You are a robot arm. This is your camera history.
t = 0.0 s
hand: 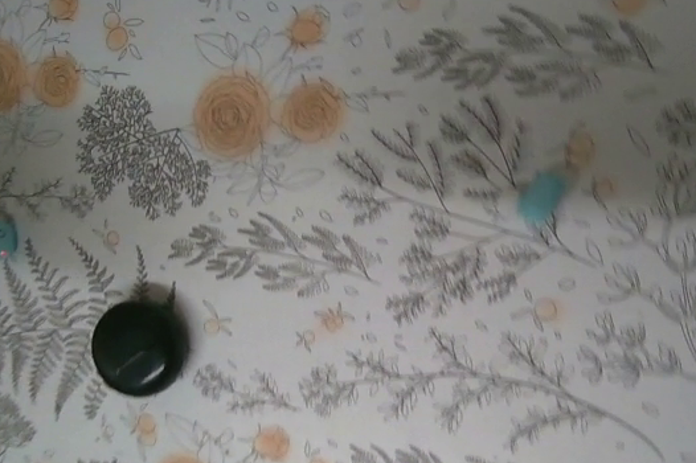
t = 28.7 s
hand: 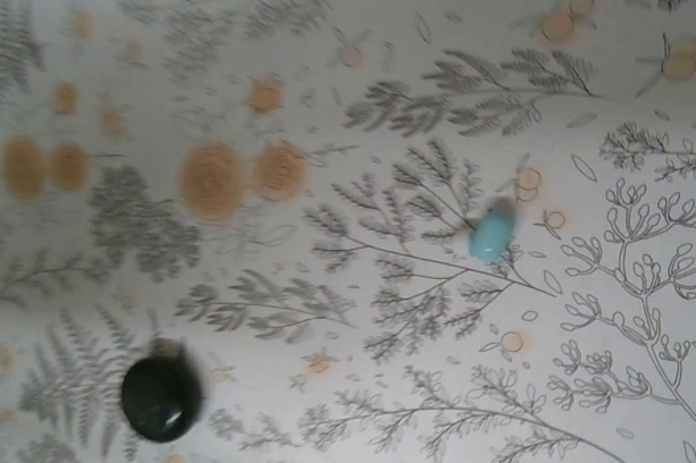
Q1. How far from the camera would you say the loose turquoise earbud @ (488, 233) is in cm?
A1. 21.1 cm.

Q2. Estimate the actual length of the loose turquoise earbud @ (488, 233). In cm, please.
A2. 2.2 cm.

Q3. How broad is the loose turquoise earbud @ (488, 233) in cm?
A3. 1.4 cm.

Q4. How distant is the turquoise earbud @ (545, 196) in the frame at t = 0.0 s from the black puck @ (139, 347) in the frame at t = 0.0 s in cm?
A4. 19.7 cm.

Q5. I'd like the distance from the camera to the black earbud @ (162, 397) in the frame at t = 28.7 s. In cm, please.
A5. 27.7 cm.

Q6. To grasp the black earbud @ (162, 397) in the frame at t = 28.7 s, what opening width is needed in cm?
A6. 4.5 cm.

